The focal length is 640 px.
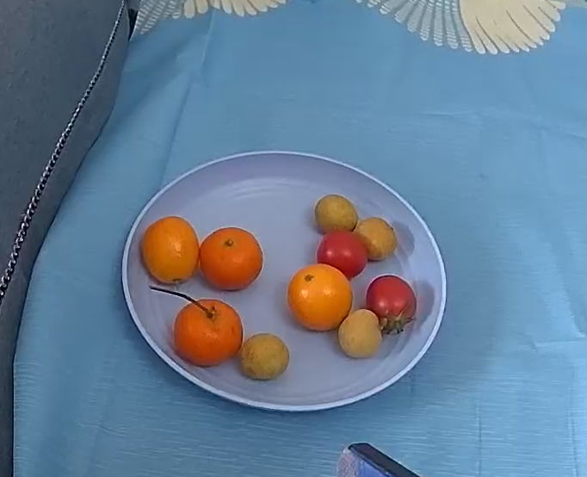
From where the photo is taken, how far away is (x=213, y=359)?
1.140ft

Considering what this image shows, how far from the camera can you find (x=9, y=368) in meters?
0.32

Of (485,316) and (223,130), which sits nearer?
(485,316)

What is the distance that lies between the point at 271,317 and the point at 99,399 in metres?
0.11

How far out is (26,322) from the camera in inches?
13.42

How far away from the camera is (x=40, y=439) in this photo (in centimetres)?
29.4

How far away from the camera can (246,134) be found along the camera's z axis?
0.50 metres

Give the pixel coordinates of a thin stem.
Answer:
[182, 295]

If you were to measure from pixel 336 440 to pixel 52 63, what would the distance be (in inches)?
12.28

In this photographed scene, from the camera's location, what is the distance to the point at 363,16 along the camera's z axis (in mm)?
628

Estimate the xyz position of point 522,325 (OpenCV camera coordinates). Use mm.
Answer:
(155, 54, 406)

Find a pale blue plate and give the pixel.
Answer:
(238, 176)

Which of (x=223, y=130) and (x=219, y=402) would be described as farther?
(x=223, y=130)

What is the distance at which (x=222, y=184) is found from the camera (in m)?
0.44

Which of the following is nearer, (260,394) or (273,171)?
(260,394)

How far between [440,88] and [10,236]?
1.288 feet

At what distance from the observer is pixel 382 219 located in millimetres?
423

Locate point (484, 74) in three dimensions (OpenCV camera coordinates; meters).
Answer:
(0.189, -0.156, 0.586)

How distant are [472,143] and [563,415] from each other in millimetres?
241
